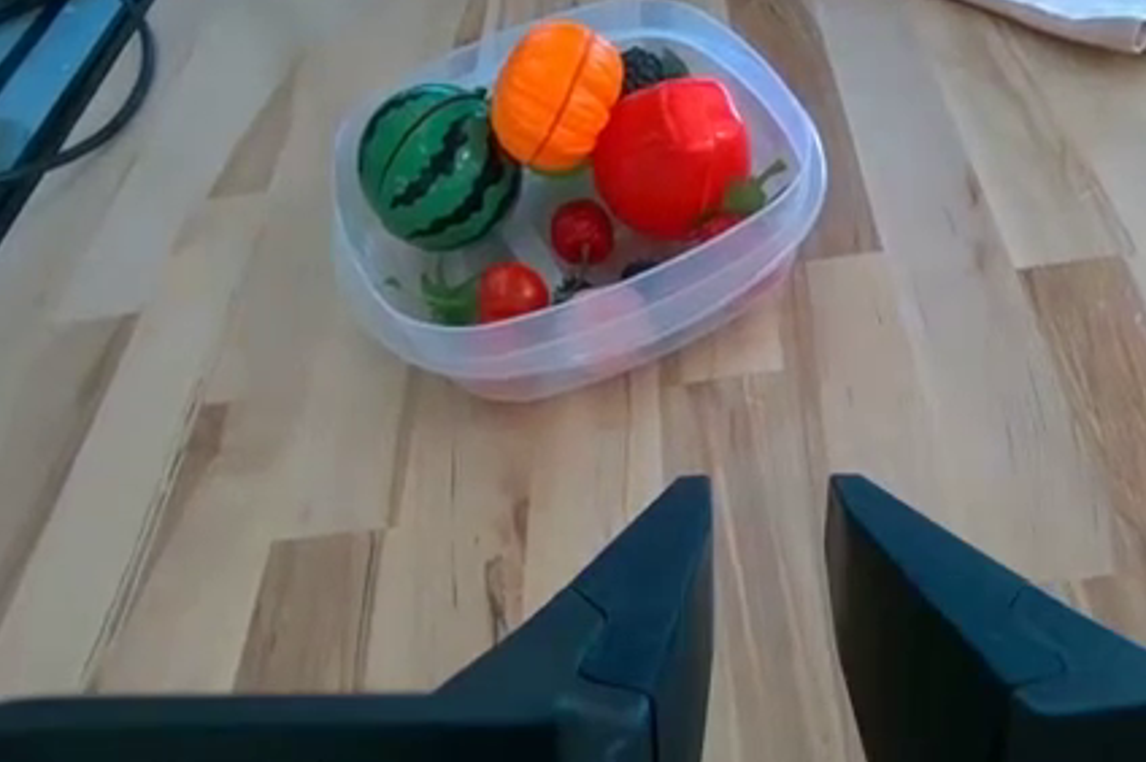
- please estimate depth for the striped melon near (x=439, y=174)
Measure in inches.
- About 11.8in.
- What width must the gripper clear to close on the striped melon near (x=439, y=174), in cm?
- About 4.7cm.
